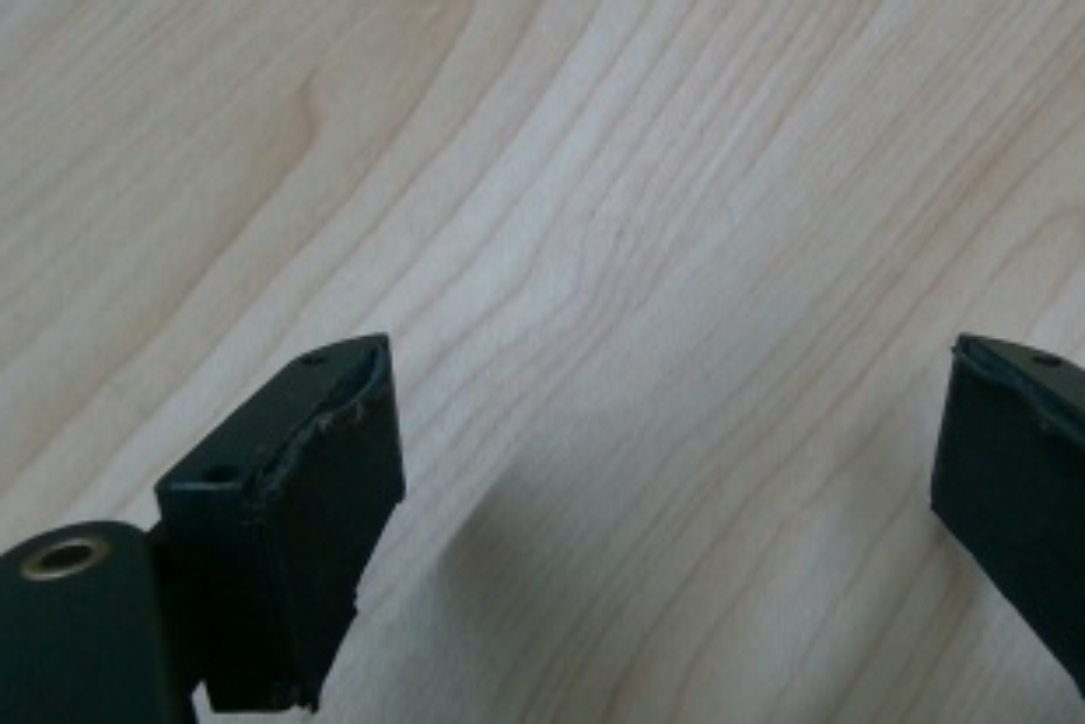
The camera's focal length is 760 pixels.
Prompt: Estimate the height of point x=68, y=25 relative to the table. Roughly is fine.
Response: around 0.00 m

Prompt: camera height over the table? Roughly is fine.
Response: around 0.11 m

